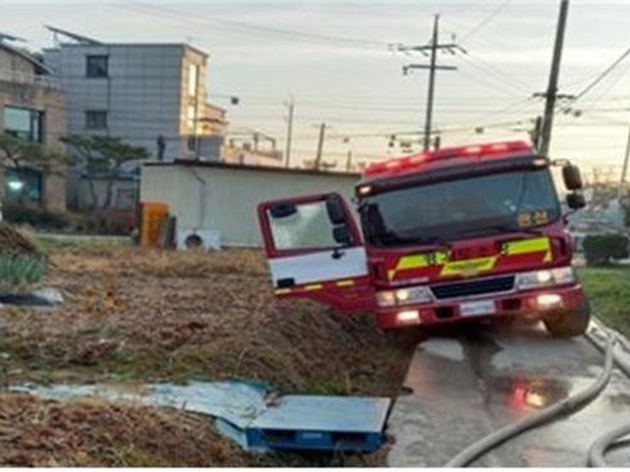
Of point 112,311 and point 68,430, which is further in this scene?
point 112,311

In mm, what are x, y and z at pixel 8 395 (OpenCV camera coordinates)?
(-1837, 954, 4329)

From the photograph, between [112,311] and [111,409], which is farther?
[112,311]

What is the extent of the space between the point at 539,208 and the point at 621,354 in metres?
1.82

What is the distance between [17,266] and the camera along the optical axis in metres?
9.23

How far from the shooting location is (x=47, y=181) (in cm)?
3619

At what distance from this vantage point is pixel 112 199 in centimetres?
3934

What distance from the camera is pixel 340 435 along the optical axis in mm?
4240

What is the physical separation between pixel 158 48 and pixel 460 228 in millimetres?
35000

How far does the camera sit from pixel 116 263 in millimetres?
14792

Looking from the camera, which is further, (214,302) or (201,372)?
(214,302)

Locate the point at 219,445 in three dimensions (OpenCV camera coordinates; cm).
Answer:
(-55, 121, 412)

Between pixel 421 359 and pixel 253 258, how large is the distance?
33.8 feet

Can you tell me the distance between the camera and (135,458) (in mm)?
3646

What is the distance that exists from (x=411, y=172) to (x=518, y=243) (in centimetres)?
138

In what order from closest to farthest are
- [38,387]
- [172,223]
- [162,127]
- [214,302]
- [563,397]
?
[38,387]
[563,397]
[214,302]
[172,223]
[162,127]

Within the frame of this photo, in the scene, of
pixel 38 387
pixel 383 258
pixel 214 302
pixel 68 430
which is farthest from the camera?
pixel 214 302

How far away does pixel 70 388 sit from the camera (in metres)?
4.78

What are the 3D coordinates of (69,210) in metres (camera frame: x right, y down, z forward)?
(-13.08, -1.36, 38.40)

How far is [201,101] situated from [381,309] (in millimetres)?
38916

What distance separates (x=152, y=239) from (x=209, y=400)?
15864 millimetres

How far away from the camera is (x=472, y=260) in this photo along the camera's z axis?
7.11 m

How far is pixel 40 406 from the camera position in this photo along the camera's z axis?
4070 millimetres
